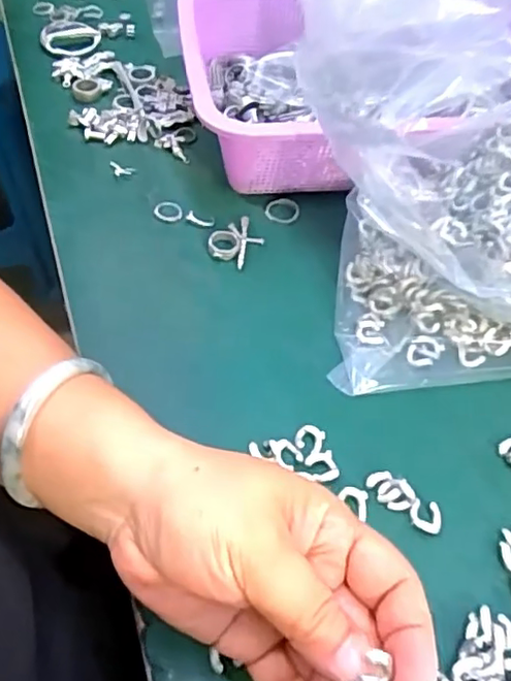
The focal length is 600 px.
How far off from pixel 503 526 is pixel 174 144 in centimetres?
34.0

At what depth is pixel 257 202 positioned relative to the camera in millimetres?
446

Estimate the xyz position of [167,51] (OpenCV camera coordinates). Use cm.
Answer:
(-8.6, -28.5, 56.0)

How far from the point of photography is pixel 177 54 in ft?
1.828

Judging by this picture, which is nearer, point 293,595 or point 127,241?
point 293,595

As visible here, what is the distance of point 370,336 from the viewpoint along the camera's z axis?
0.381 m

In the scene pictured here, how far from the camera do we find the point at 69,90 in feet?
1.653

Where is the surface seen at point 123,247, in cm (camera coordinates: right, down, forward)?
(-9.2, -6.5, 40.4)

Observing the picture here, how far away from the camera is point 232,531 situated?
212 millimetres

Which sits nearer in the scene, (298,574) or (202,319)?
(298,574)

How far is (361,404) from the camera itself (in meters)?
0.355

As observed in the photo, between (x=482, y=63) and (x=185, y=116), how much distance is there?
22.7 cm

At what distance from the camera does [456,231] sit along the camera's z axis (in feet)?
1.131

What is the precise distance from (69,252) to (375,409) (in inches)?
8.69

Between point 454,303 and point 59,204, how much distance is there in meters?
0.277

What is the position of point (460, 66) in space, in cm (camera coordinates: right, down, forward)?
(14.5, -19.7, 43.3)

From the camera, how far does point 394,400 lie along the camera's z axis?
14.13 inches

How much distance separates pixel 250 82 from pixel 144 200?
0.467ft

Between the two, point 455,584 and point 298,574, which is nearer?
point 298,574

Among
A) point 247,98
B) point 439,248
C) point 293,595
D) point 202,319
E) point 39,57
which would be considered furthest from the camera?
point 39,57

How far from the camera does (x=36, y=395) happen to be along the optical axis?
0.815 ft

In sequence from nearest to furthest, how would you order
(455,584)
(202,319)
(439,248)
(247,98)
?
(455,584), (439,248), (202,319), (247,98)
